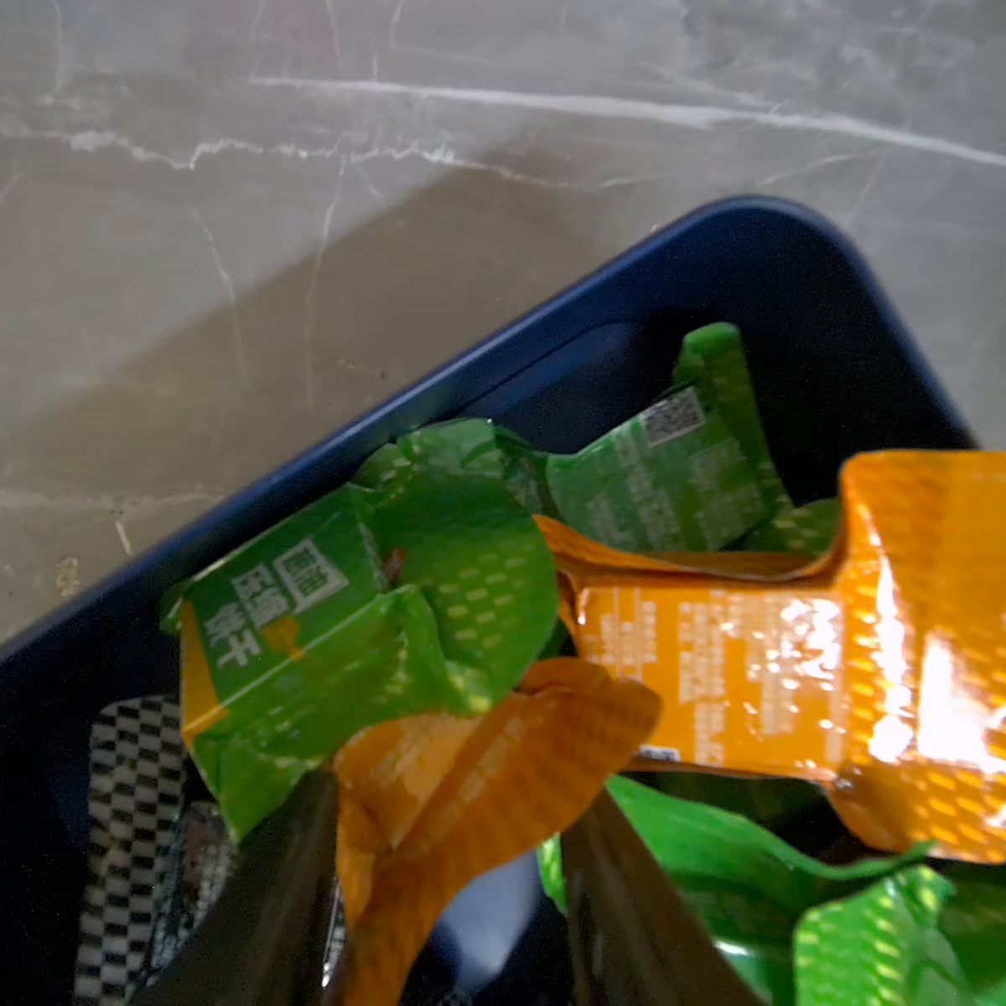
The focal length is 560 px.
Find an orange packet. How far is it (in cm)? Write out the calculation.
Pixel: (503, 740)
Opposite edges: (376, 727), (511, 861)
Size in pixels = √((511 − 376)² + (861 − 727)²) = 190 px
True size ≈ 2.8 cm
Distance = focal length × true size / size in pixels = 560 × 2.8 / 190 = 8.3 cm
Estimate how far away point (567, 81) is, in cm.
15.1
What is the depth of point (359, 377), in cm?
14.4
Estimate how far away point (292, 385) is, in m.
0.143
